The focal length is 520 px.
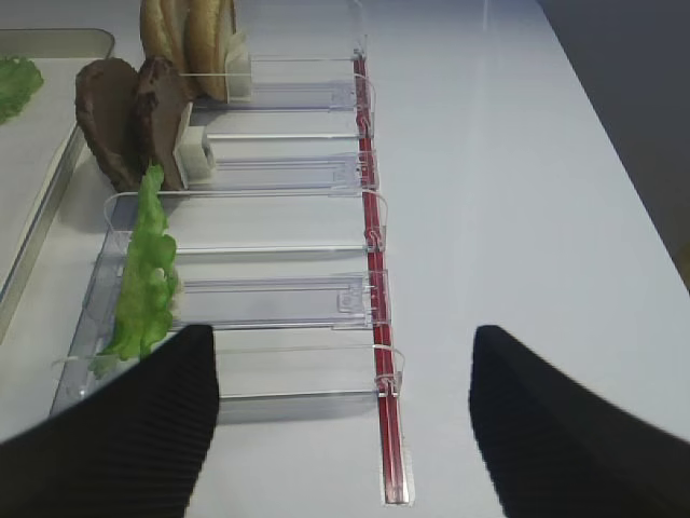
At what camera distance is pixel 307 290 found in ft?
1.122

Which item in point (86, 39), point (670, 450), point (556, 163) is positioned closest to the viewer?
point (670, 450)

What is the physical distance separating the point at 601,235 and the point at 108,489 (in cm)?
37.3

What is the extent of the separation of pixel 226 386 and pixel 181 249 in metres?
0.107

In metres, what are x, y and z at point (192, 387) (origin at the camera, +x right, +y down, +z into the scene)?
(-0.031, 0.029, 0.107)

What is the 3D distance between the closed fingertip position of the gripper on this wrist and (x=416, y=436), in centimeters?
18.7

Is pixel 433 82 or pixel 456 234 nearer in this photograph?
pixel 456 234

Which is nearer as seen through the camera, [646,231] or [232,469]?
[232,469]

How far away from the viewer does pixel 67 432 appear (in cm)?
7.4

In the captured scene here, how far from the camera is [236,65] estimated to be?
436 millimetres

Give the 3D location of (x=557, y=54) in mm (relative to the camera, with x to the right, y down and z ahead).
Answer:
(206, -184, 520)

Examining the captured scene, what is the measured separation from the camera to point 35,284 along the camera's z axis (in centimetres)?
34.4

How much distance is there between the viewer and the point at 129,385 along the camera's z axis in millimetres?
88

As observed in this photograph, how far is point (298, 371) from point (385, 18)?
1.311 ft

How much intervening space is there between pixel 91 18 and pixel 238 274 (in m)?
0.369

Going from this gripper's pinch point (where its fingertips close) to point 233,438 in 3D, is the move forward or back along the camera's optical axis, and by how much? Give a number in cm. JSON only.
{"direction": "forward", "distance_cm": 16.2}

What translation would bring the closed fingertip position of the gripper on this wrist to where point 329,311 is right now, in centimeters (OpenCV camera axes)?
(-1.1, 1.8, 21.0)

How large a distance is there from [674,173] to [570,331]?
81.2 centimetres

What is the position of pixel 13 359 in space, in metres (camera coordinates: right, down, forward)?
(-0.196, 0.069, 0.311)

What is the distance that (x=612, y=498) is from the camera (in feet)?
0.208

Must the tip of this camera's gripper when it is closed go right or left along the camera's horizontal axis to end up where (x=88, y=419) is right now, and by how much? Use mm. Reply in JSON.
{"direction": "left", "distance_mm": 37}

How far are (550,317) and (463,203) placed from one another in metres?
0.105

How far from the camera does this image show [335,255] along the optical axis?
35.8 cm

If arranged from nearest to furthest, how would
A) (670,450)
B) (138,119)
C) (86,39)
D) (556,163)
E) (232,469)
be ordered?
(670,450)
(232,469)
(138,119)
(556,163)
(86,39)

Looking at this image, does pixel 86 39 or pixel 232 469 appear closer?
pixel 232 469

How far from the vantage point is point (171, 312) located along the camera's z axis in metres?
0.296

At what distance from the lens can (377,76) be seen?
1.615 feet
